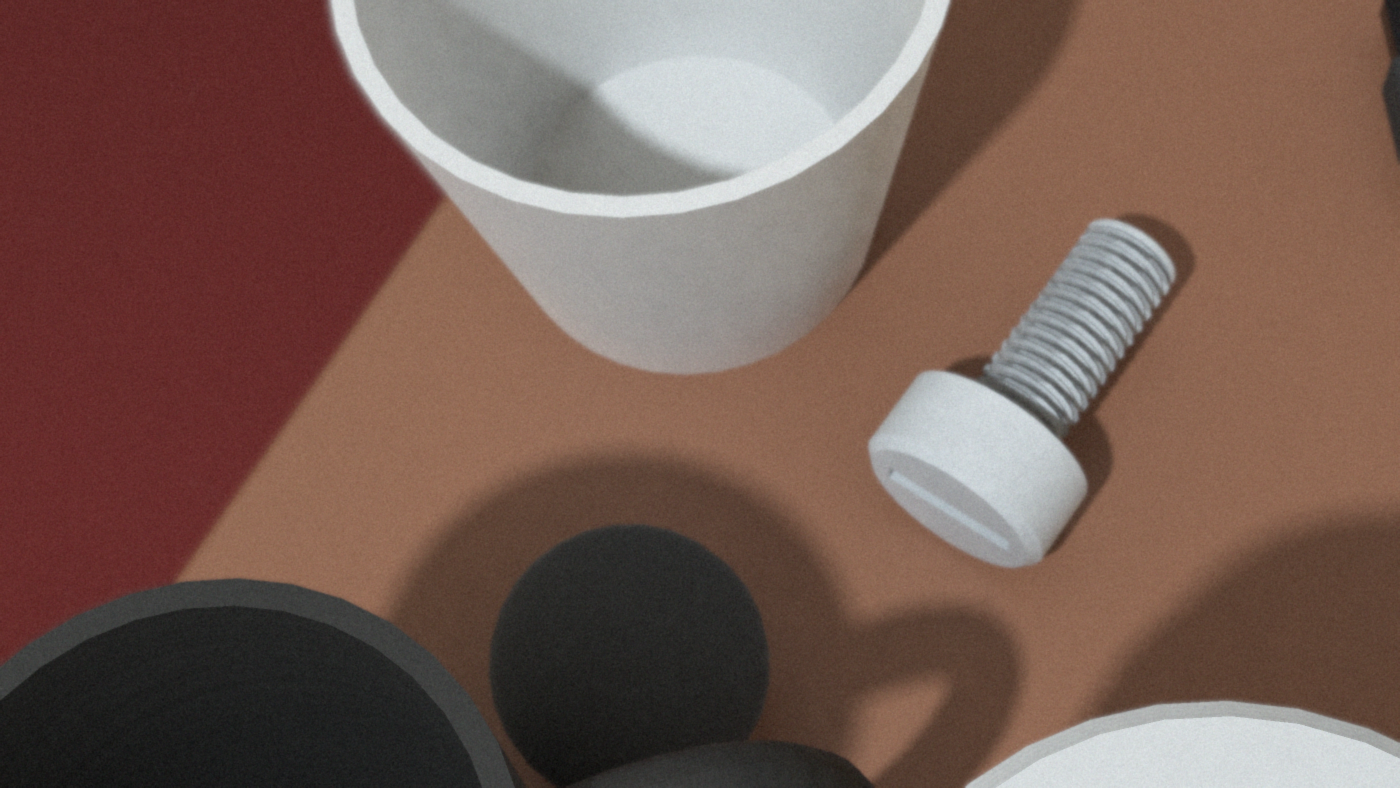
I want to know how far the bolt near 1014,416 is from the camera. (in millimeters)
326
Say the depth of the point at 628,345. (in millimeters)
354
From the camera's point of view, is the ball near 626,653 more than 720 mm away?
no
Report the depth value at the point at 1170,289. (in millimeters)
365
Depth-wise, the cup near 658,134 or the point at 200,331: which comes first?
cup near 658,134
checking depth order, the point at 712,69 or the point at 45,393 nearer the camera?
point at 712,69
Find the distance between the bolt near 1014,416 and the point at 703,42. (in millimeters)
95
